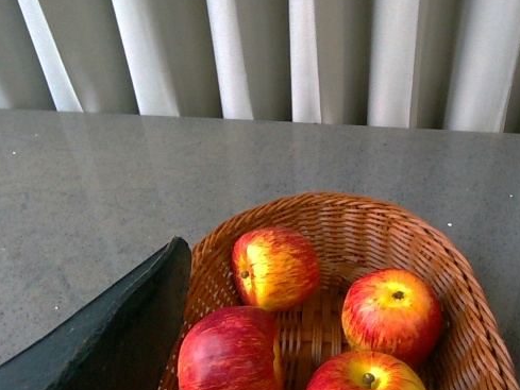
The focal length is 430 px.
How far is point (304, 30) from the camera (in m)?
0.598
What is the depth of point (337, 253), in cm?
40.6
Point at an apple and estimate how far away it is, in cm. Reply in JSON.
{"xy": [229, 373], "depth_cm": 23.5}
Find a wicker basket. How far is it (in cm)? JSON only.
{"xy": [361, 235], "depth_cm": 39.7}
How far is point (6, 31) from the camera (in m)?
0.673
